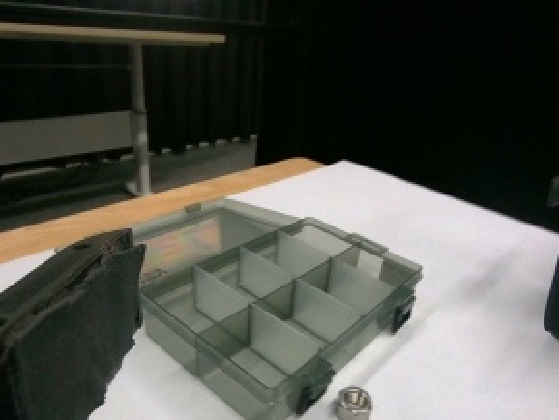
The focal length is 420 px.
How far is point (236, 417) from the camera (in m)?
0.260
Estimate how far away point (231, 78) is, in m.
2.677
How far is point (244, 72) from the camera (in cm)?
273.8
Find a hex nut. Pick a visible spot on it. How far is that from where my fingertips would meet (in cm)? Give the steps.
Where the fingertips would meet: at (339, 260), depth ≈ 11.4 cm
Hex nut: at (353, 411), depth ≈ 26.1 cm
Ahead = object depth - fingertip depth = 26.1 - 11.4 = 14.7 cm
Right of the fingertips ≈ 2.1 cm
Down from the fingertips ≈ 10.4 cm
Total distance = sqrt(ahead^2 + right^2 + down^2) = sqrt(14.7^2 + 2.1^2 + 10.4^2) = 18.1 cm
